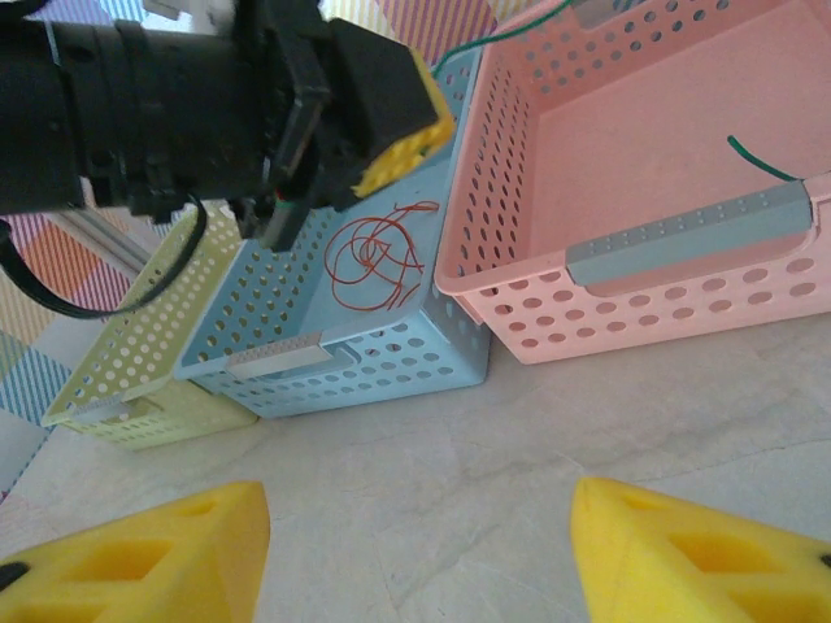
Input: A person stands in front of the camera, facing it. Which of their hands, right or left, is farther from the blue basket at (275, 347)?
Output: left
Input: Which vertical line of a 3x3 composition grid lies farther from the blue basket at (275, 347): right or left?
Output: right
